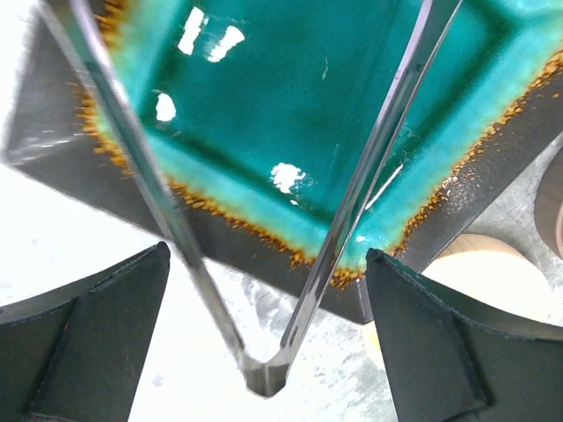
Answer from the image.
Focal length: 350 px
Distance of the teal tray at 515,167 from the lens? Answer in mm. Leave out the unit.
162
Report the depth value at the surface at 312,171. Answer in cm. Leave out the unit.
17.4
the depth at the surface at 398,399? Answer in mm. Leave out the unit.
109
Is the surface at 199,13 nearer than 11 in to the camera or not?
Yep.
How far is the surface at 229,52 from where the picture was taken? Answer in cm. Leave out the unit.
14.5
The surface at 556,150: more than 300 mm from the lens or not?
Nope.
